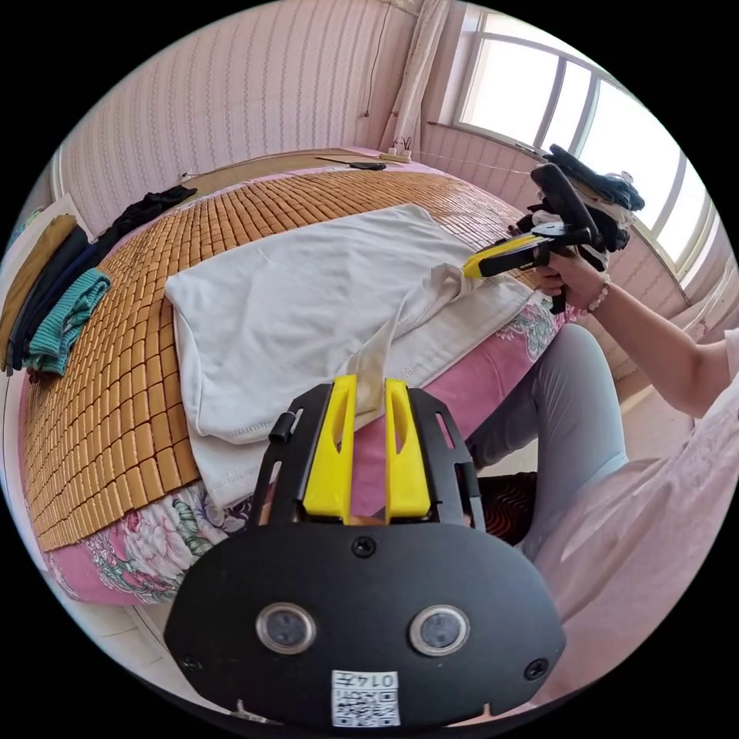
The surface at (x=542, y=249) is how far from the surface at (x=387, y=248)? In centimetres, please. 23.3 cm
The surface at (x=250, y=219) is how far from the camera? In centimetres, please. 39.0 cm
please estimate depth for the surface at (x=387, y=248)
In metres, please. 0.319 m
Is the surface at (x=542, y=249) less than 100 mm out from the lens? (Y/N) N
